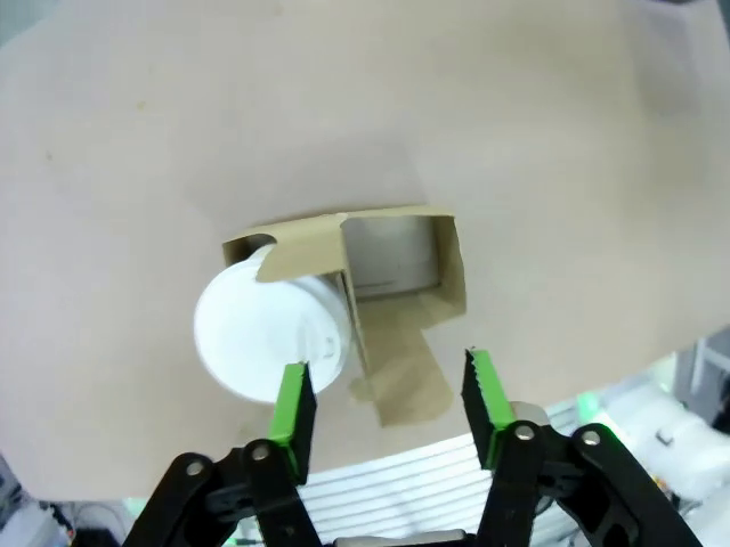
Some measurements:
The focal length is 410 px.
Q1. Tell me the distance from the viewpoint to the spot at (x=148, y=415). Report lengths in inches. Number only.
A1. 16.5

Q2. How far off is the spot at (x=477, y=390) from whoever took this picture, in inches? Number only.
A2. 5.1

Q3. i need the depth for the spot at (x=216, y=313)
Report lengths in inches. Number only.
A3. 8.6

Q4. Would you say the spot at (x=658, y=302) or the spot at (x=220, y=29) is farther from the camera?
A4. spot at (x=658, y=302)

